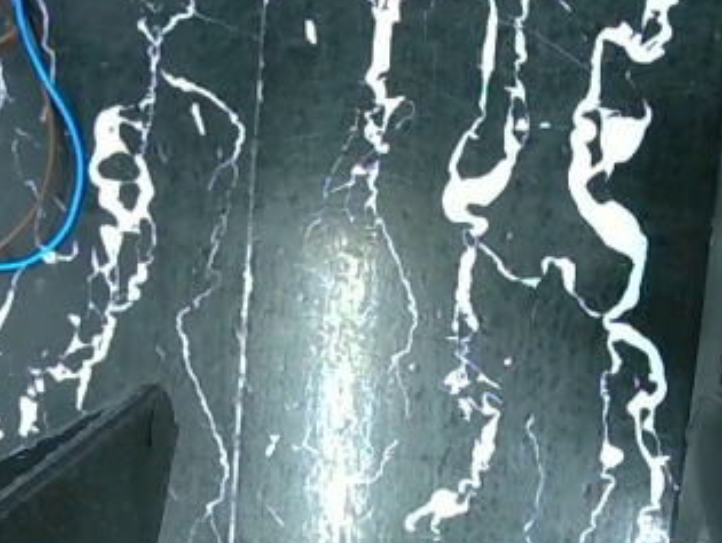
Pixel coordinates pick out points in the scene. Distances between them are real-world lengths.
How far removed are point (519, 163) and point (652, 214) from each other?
0.04m

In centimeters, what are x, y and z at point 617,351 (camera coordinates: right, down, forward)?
(7.9, 2.5, 26.9)

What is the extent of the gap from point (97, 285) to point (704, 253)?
0.21 metres

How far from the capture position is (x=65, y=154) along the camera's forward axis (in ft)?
1.09

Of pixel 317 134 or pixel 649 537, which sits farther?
pixel 317 134

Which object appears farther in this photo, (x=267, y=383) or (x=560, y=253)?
(x=267, y=383)

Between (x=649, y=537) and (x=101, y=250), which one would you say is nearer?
(x=649, y=537)

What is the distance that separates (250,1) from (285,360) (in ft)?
0.40

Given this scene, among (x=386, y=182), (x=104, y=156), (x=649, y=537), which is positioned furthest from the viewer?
(x=104, y=156)

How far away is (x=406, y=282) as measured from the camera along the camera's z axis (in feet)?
0.96

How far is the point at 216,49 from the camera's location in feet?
1.02

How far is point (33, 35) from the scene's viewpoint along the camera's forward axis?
0.33 meters

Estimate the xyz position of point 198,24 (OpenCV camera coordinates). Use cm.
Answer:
(-5.5, -8.4, 31.3)

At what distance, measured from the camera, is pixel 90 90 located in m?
0.33

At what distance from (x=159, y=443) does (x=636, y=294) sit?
0.17m

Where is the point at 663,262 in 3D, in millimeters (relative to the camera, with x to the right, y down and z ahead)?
(91, -3, 264)

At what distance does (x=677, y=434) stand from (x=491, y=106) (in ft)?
0.38

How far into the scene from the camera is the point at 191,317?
31.9 cm

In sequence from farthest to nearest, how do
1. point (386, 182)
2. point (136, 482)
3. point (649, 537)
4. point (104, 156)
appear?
point (104, 156) > point (386, 182) > point (649, 537) > point (136, 482)

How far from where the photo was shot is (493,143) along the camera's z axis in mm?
280

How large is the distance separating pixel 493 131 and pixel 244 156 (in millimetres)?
86

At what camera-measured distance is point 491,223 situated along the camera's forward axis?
0.28m

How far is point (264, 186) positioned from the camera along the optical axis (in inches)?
12.10
